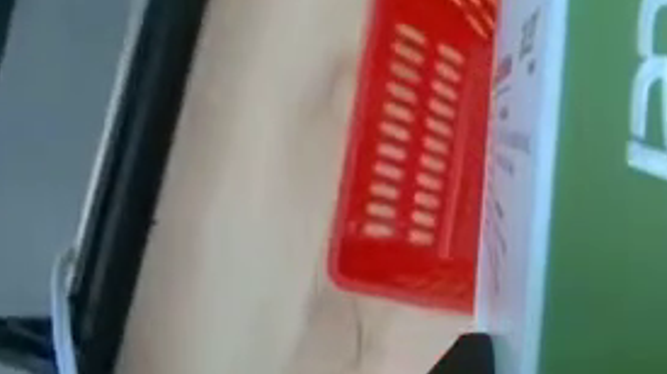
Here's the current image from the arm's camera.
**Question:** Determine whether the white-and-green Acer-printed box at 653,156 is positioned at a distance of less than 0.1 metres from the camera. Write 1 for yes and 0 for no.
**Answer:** 1

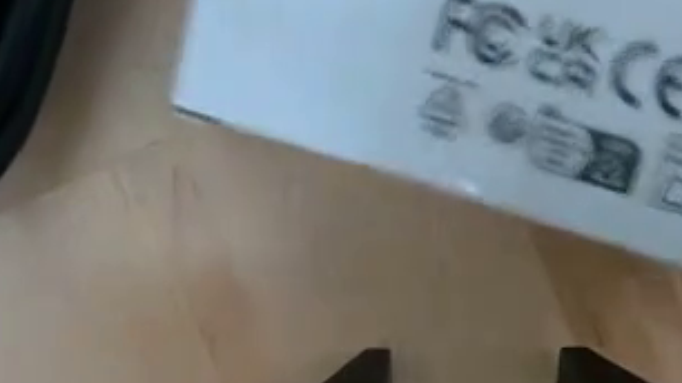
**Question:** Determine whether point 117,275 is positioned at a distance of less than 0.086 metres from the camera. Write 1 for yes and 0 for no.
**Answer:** 0

